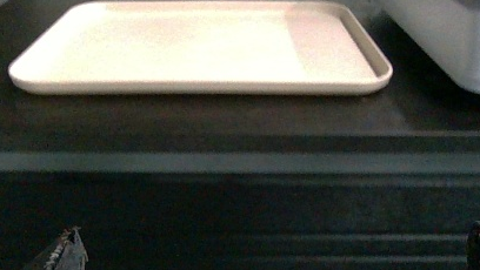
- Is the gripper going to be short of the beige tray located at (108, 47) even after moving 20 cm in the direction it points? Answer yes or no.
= Yes.
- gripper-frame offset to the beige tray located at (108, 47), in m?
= left: 0.13, down: 0.09, forward: 0.37
